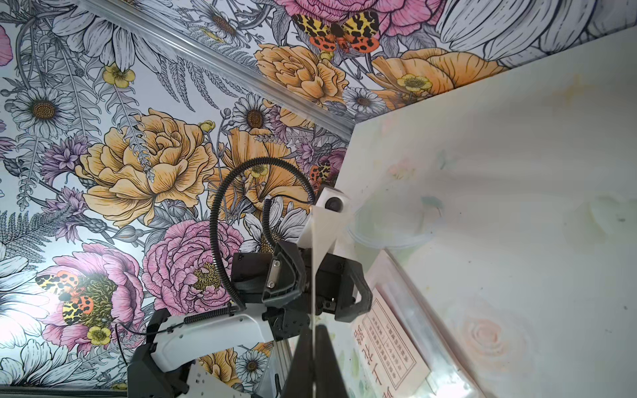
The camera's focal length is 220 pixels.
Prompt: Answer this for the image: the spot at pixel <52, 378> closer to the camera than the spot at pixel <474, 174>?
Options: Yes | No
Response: No

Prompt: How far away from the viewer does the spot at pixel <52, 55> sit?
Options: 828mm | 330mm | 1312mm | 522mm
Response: 522mm

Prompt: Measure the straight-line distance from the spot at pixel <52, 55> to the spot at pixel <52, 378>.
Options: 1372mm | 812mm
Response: 812mm

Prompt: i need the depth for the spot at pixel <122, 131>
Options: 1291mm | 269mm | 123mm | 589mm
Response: 589mm

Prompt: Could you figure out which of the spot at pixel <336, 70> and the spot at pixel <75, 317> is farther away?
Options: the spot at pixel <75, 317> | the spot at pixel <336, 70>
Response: the spot at pixel <75, 317>

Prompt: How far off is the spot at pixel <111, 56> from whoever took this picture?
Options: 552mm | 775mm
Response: 552mm

